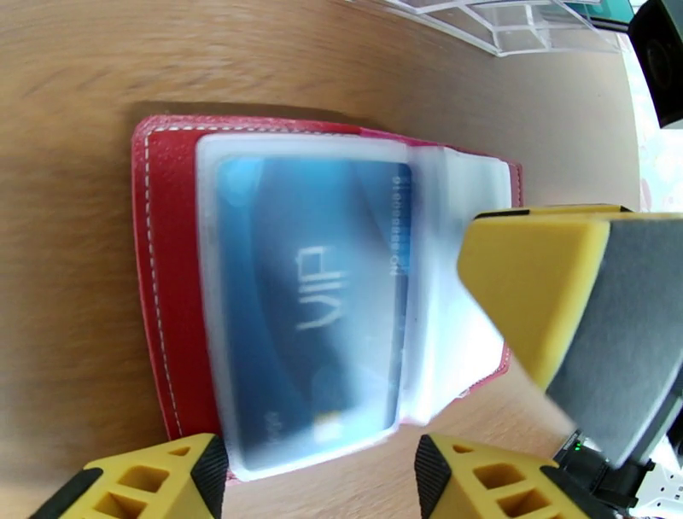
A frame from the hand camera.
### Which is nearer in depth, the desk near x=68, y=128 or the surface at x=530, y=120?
The desk near x=68, y=128.

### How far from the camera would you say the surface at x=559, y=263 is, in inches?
2.2 in.

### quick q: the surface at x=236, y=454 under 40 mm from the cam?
No.

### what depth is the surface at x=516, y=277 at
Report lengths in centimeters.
6.7 cm.

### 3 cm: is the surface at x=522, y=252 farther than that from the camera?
Yes.

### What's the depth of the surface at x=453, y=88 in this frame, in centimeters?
11.8 cm.

